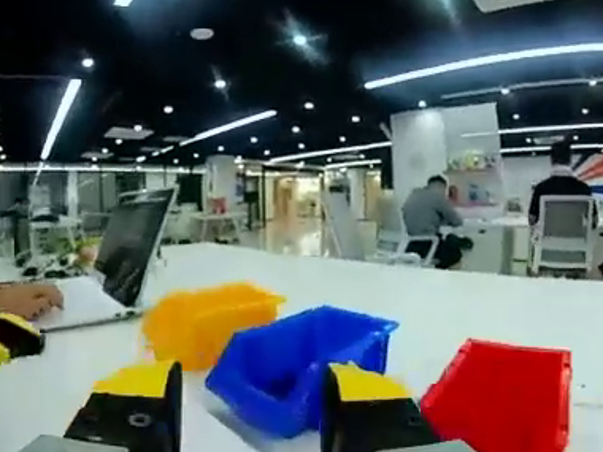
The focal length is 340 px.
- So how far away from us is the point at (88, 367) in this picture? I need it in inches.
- 13.6 inches
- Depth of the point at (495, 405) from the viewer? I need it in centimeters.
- 23.9 centimeters
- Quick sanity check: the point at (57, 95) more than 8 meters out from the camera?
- No
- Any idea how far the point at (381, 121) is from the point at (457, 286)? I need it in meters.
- 4.845 meters
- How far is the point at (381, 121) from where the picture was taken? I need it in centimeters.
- 516.1 centimeters
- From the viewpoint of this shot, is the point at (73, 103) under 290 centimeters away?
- No
